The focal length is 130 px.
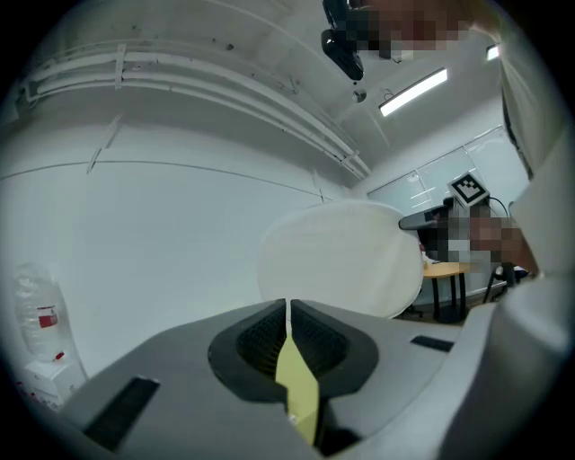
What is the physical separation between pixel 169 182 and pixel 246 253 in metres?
0.823

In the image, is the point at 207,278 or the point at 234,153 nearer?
the point at 207,278

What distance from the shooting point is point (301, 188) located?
1.725 m

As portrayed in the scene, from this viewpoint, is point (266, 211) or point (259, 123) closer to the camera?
point (266, 211)

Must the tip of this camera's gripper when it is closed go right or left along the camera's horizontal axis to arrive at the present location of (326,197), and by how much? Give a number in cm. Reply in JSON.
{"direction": "right", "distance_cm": 62.7}

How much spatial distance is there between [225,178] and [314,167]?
1.620 meters

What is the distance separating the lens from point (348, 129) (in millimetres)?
2366

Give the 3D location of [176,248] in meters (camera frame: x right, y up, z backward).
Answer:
(-0.714, -0.107, -0.738)

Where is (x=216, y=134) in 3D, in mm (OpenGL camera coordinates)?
(-767, 1069, -1192)

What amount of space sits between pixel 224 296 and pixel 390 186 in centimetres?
317.3

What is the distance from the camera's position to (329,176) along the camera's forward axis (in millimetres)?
2406

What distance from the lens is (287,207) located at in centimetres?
145.6

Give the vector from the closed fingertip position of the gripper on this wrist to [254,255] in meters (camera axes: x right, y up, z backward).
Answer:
(-0.261, -0.136, -0.947)

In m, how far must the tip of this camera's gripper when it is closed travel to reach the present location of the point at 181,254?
0.944

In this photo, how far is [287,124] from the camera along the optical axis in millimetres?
1310

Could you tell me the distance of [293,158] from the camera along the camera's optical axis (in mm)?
1871

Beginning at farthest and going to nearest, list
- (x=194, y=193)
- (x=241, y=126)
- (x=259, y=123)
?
(x=259, y=123) > (x=241, y=126) > (x=194, y=193)

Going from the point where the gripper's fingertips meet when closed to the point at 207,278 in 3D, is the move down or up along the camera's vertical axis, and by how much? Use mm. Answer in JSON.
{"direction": "down", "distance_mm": 259}

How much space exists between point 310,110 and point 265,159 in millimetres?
1106

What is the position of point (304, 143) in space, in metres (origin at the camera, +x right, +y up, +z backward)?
(0.340, 1.709, -2.320)

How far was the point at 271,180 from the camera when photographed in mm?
1450

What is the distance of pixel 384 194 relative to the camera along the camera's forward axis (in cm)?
235.2

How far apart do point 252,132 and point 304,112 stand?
2.437 feet

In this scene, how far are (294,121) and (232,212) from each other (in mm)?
1239

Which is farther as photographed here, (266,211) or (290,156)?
(290,156)

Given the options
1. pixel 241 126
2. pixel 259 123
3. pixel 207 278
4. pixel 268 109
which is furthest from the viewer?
pixel 259 123

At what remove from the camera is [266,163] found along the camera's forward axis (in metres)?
1.486
